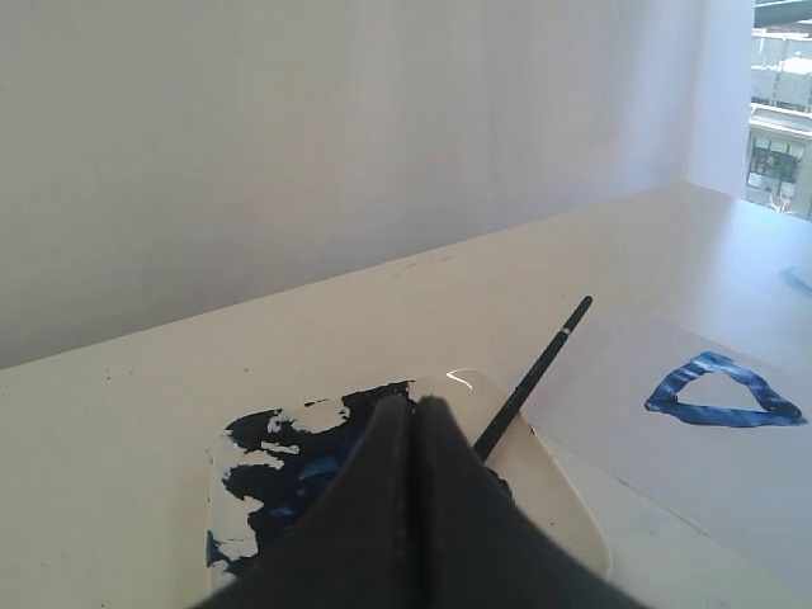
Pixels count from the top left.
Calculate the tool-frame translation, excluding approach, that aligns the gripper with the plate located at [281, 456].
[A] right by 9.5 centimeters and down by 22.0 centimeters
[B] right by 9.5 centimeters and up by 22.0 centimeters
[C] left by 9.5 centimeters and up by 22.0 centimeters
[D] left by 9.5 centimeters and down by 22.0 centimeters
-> [D]
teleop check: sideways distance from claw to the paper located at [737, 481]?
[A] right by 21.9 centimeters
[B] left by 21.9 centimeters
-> [A]
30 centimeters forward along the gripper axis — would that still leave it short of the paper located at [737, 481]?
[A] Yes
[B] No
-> [B]
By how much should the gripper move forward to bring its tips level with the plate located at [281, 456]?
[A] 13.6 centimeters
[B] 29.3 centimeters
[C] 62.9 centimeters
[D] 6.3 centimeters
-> [B]
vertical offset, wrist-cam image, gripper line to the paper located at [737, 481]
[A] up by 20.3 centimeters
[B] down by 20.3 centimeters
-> [B]
